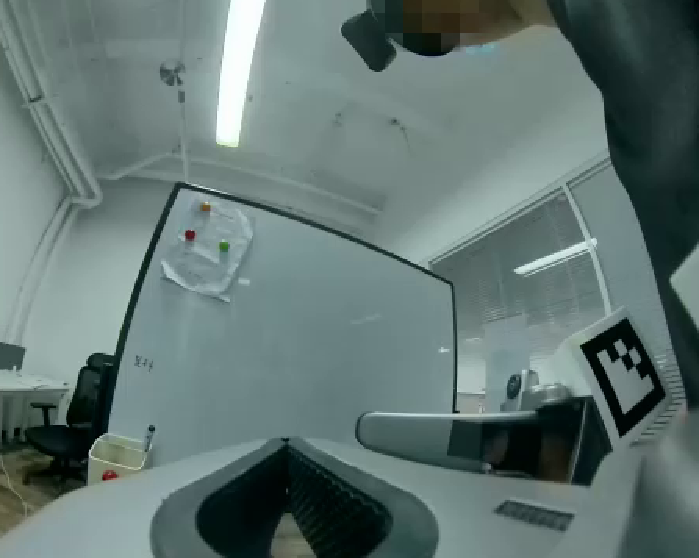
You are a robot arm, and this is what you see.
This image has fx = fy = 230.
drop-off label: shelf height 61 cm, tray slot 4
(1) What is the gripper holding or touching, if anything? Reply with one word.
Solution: Nothing
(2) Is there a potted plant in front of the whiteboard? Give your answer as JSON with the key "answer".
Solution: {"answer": "no"}
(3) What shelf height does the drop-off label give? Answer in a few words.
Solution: 61 cm
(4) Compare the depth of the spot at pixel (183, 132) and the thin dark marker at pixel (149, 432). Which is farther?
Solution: the spot at pixel (183, 132)
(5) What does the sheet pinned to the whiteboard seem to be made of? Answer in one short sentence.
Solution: It looks like thin, crumpled paper or plastic.
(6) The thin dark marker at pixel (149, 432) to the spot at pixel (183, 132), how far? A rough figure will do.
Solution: 226 centimetres
